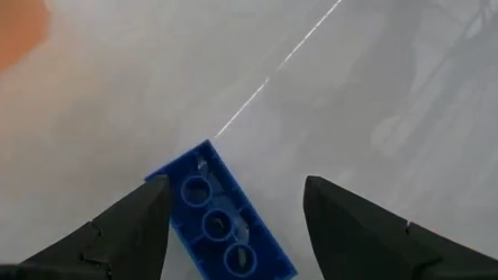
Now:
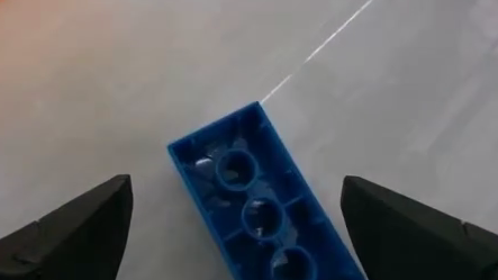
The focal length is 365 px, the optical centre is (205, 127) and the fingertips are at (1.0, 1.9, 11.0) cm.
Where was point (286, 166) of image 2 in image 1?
[231, 185]
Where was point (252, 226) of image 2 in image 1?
[209, 232]
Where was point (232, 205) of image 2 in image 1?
[195, 217]
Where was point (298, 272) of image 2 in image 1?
[244, 261]
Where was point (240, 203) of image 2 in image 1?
[201, 215]
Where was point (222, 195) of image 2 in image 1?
[188, 210]
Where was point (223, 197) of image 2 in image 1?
[189, 211]
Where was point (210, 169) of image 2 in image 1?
[177, 192]
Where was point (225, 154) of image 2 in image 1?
[187, 180]
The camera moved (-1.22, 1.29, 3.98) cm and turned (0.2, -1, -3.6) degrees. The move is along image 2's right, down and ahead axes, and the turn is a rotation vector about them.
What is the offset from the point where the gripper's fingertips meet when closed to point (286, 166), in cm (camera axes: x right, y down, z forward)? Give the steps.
Match in image 1: (231, 185)
Lens distortion: small
With the camera's turn undone = (231, 185) rotated by (-0.2, 1, 3.6) degrees = (234, 188)
Disparity in x = 234 - 286 = -52 px
Pixels from centre = 234 - 205 = 29 px
Depth = (focal length * move right - pixels from centre * move ahead) / disparity = (365 * (-1.22) - 29 * 3.98) / (-52) = (-445.3 - 115.42) / (-52) = -560.72 / (-52) = 10.8 cm
Right of the camera = (x - centre x) * depth / focal length = (286 - 205) * 10.8 / 365 = 2.4 cm
Down from the camera = (y - centre y) * depth / focal length = (166 - 127) * 10.8 / 365 = 1.2 cm
Offset = (right, down, depth) - fingertips = (2.4, 1.2, 10.8) - (1.0, 1.9, 11.0) = (1.4, -0.7, -0.2) cm
Between the fingers? yes
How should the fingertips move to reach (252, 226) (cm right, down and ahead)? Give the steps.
Match in image 1: (209, 232)
Lens distortion: small
With the camera's turn undone = (209, 232) rotated by (-0.2, 1, 3.6) degrees = (209, 234)
Disparity in x = 209 - 252 = -43 px
Pixels from centre = 209 - 205 = 4 px
Depth = (focal length * move right - pixels from centre * move ahead) / disparity = (365 * (-1.22) - 4 * 3.98) / (-43) = (-445.3 - 15.92) / (-43) = -461.22 / (-43) = 10.7 cm
Right of the camera = (x - centre x) * depth / focal length = (252 - 205) * 10.7 / 365 = 1.4 cm
Down from the camera = (y - centre y) * depth / focal length = (226 - 127) * 10.7 / 365 = 2.9 cm
Offset = (right, down, depth) - fingertips = (1.4, 2.9, 10.7) - (1.0, 1.9, 11.0) = (0.4, 1.0, -0.3) cm
Between the fingers? yes
